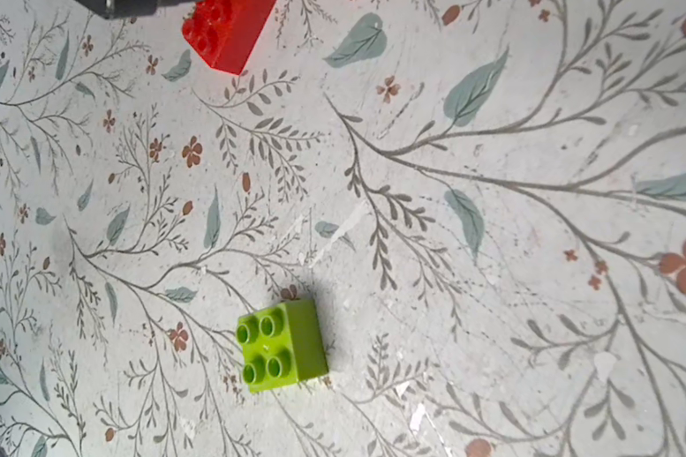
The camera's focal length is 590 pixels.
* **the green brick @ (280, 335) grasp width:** 0.036 m
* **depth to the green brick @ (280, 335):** 0.255 m
